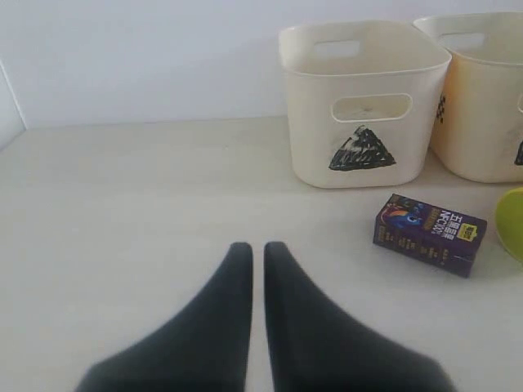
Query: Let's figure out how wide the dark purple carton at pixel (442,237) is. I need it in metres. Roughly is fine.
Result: 0.06 m
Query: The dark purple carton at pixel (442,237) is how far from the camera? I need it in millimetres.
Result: 356 mm
